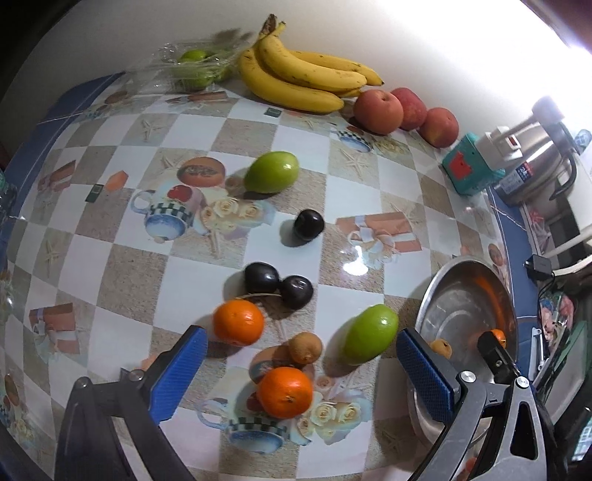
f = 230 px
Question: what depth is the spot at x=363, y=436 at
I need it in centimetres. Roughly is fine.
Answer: It's 16 centimetres away.

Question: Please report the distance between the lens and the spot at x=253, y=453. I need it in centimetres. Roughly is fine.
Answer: I'd say 13 centimetres.

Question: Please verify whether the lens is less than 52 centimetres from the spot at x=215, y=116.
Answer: yes

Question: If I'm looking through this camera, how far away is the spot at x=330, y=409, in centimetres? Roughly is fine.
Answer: The depth is 16 centimetres.

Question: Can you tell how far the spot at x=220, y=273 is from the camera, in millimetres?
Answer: Looks like 180 millimetres.

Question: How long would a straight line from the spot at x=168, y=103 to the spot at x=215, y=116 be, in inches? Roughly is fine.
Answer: It's about 4 inches.

